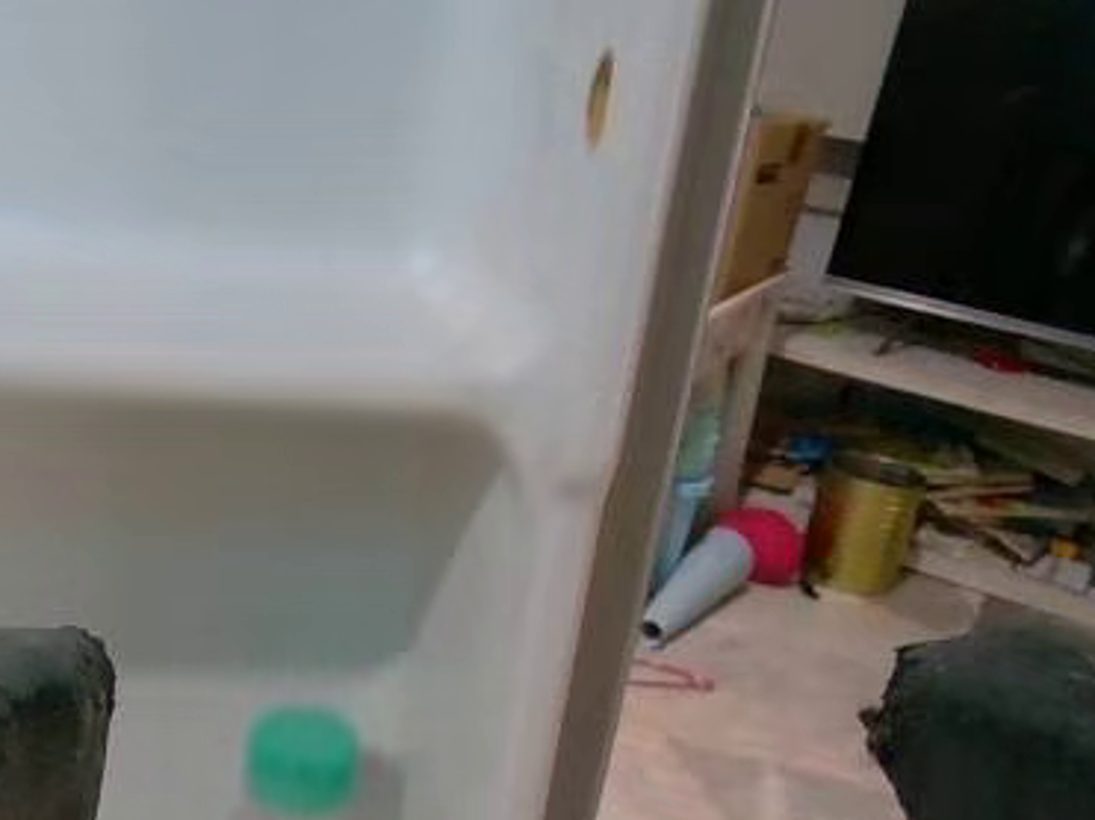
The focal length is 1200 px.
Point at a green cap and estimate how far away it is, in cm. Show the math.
Pixel: (305, 750)
Opposite edges: (249, 762), (358, 762)
Size in pixels = 358 − 249 = 109 px
Real size ≈ 2.8 cm
Distance from the camera = focal length × real size ÷ size in pixels = 1200 × 2.8 ÷ 109 = 30.8 cm
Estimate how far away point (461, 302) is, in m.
0.245
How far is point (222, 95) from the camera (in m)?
0.238
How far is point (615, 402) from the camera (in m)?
0.214
